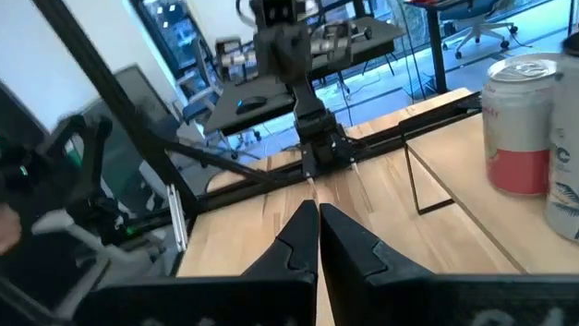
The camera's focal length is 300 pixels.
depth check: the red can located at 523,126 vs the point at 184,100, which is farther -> the point at 184,100
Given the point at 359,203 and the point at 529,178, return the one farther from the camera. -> the point at 359,203
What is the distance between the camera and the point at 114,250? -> about 1.435 m
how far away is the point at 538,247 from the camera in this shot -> about 0.242 m
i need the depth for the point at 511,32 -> about 2.927 m
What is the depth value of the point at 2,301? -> about 1.797 m
